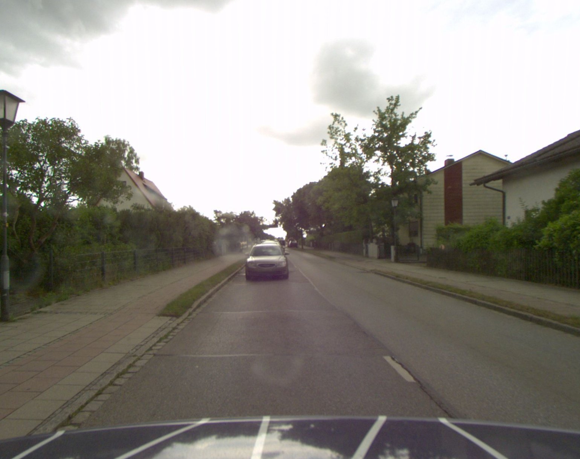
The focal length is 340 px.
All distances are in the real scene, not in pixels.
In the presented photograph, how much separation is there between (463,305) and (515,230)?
5.67 metres

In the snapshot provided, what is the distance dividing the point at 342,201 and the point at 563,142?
13.2m

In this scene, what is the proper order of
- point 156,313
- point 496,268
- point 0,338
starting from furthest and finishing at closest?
point 496,268 > point 156,313 > point 0,338

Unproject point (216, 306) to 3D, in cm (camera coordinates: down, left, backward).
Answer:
(200, 195, -875)

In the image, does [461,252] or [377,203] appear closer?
[461,252]

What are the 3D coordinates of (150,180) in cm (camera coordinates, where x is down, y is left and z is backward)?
(-634, 1829, -4379)

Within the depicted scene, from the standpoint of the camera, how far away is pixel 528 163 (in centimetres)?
1659

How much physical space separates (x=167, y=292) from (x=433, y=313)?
736 cm

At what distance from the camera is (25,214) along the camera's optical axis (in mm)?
10185

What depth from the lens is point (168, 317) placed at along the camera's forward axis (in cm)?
705

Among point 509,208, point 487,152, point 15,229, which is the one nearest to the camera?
point 15,229

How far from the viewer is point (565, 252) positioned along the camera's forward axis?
974cm

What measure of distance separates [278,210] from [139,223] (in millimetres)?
54054

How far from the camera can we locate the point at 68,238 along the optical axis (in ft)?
34.0

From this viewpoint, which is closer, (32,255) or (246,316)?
(246,316)

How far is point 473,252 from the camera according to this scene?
45.8 ft

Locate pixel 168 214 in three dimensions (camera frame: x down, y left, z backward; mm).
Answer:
(-900, 7503, -20434)

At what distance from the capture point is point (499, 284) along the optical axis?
454 inches

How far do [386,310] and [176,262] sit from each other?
13.1 metres

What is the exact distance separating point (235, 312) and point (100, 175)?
477 cm

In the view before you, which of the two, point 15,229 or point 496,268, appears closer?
point 15,229

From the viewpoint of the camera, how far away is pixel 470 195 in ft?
97.7

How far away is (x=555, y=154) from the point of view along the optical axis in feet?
48.4
